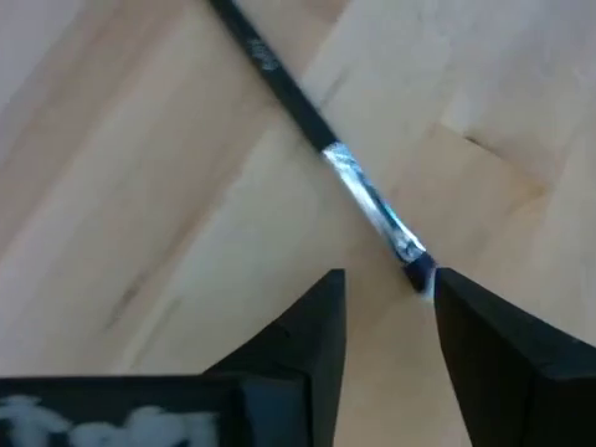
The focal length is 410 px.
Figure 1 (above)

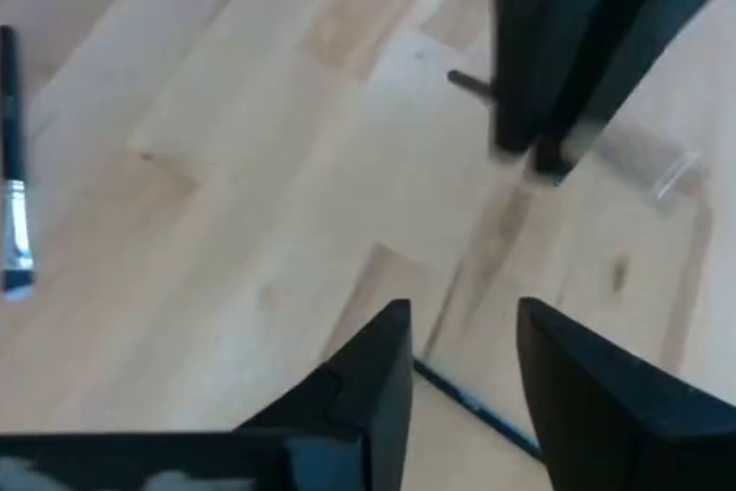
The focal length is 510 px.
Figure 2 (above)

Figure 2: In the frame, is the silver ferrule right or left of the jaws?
Left.
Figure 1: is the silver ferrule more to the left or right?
Right.
